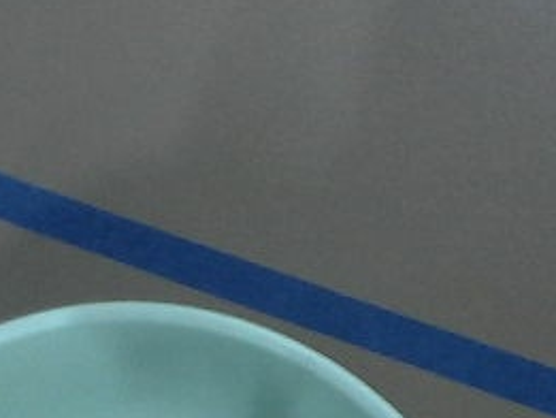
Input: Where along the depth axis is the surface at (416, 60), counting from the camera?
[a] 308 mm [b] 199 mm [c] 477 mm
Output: [b] 199 mm
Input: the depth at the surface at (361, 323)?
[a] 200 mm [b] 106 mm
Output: [a] 200 mm
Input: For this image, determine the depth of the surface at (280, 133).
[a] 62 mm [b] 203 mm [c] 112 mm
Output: [b] 203 mm
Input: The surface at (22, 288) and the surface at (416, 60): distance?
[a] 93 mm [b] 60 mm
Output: [a] 93 mm
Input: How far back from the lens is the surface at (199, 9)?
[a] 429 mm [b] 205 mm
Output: [b] 205 mm
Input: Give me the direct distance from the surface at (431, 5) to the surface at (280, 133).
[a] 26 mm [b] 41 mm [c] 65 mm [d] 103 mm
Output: [b] 41 mm
